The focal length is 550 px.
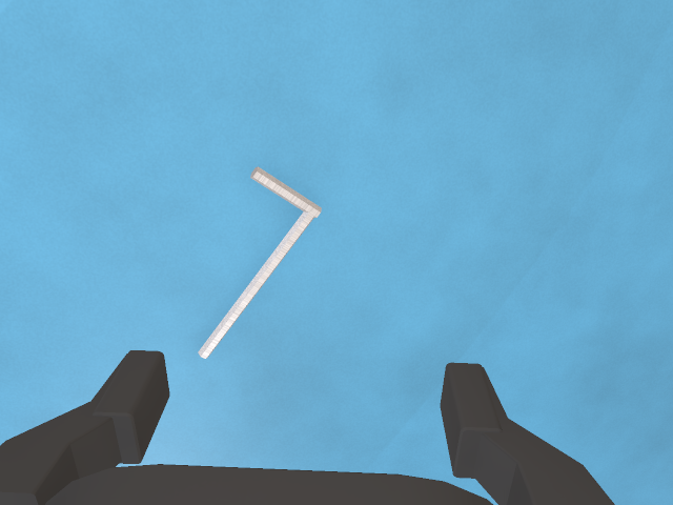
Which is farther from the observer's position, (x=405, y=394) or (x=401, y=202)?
(x=405, y=394)

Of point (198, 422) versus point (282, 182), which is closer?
point (282, 182)

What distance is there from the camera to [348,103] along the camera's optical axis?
170 millimetres

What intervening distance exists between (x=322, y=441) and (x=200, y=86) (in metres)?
0.149

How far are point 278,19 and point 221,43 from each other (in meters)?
0.017

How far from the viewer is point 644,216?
0.710ft

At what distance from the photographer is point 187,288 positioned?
0.608 feet

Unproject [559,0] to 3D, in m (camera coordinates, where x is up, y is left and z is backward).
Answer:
(0.078, -0.069, -0.171)

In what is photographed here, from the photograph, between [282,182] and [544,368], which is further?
[544,368]

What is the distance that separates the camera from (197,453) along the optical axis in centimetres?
21.8

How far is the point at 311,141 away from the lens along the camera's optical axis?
0.173 m

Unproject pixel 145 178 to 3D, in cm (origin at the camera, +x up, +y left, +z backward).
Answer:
(2.2, 5.7, -16.6)

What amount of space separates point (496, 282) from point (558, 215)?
0.034m

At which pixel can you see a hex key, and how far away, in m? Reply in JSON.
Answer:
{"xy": [272, 260], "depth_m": 0.184}

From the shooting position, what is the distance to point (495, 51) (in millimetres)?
173

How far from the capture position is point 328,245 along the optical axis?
0.625ft

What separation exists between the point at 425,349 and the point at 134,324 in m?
0.110

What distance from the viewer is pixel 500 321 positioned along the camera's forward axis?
22.4cm
